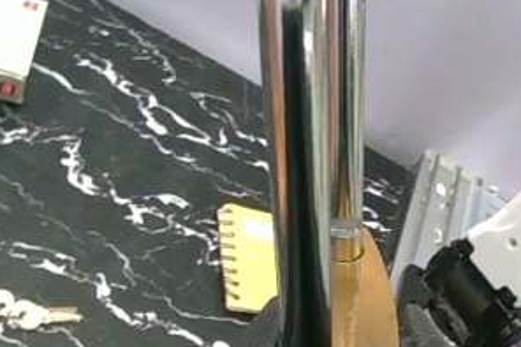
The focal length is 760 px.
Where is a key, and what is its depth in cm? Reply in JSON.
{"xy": [29, 316], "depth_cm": 51.9}
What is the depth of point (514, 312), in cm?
55.7
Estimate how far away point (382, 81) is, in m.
0.825
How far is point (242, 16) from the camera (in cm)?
81.3
